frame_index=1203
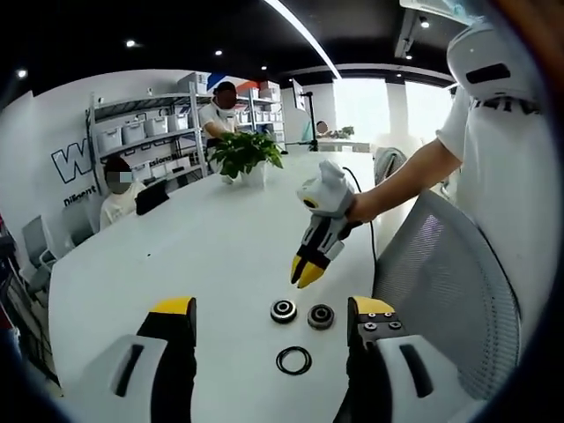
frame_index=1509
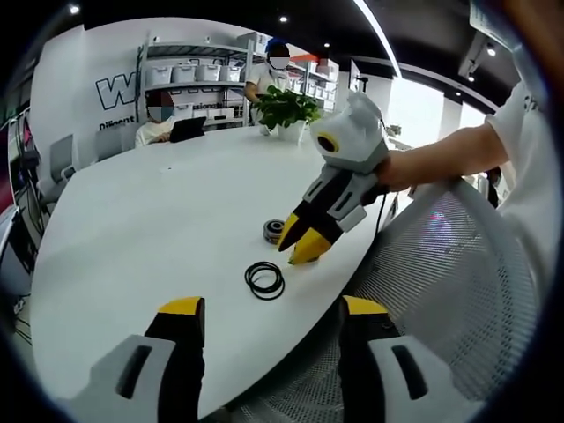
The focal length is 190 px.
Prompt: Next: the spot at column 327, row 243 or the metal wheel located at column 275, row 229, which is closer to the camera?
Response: spot at column 327, row 243

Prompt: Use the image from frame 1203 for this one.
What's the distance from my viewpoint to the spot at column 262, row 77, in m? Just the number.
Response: 4.00

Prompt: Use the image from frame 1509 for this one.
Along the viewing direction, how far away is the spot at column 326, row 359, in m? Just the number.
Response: 0.15

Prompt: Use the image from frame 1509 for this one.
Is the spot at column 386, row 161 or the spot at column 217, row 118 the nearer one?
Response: spot at column 386, row 161

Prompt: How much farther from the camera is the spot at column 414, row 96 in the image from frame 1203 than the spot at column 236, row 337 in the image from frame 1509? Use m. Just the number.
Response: 3.29

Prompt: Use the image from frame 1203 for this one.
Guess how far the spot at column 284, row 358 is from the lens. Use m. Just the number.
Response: 0.21

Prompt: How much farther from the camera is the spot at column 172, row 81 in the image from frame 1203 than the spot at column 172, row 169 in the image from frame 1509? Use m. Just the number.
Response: 1.65

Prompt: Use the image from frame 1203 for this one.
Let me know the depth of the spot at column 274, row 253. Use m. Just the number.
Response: 0.44

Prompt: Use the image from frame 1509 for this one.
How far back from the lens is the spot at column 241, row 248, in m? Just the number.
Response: 0.28

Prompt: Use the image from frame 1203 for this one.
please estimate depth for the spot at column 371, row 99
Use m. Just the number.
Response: 4.15

